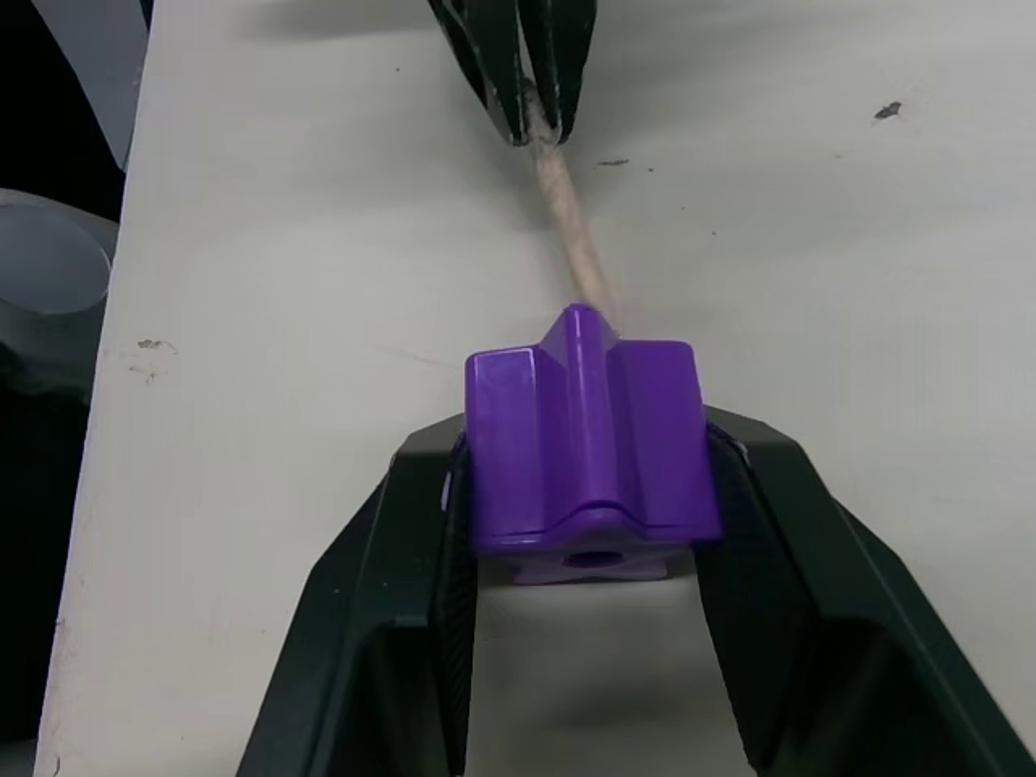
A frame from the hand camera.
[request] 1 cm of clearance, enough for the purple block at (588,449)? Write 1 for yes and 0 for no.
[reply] 0
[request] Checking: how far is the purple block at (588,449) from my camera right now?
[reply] 0.073 m
